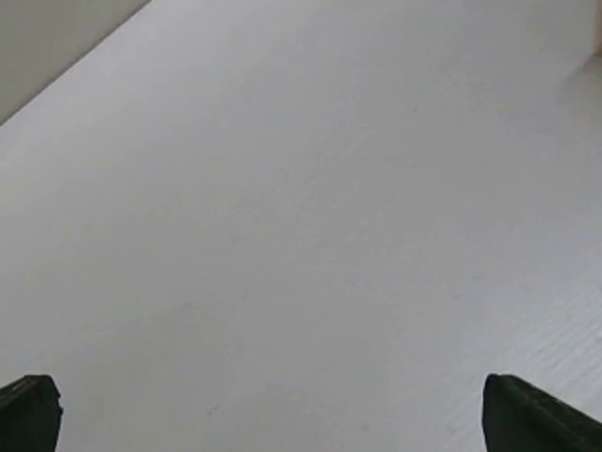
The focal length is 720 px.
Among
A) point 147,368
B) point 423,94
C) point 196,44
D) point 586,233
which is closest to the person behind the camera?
point 586,233

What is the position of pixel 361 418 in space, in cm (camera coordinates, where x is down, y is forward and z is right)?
(9.4, 34.3, 3.0)

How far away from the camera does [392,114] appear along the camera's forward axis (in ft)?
1.367

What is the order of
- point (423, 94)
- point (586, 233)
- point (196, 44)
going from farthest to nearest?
point (196, 44), point (423, 94), point (586, 233)

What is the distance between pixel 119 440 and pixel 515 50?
30.6 centimetres

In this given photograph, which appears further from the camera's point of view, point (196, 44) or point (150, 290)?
point (196, 44)

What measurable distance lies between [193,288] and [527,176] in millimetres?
189

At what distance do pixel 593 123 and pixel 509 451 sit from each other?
29.3 centimetres

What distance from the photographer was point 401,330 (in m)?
0.358

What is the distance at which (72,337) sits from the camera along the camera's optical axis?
0.407m

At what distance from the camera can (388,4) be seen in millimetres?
452

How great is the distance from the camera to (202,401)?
369 millimetres

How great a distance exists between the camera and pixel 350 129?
419mm

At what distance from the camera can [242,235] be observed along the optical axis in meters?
0.407

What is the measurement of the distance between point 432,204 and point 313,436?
0.450 ft

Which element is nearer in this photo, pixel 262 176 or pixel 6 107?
pixel 262 176

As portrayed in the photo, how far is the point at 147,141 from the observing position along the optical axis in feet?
1.495

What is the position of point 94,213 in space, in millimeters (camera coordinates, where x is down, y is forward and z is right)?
(-7, 442, -127)

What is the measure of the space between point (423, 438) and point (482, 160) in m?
0.152

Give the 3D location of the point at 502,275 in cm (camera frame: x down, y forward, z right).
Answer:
(2.5, 35.8, 10.0)

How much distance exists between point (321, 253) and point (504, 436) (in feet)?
0.851

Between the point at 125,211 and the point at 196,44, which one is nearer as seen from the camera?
the point at 125,211

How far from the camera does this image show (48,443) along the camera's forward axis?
0.145 m
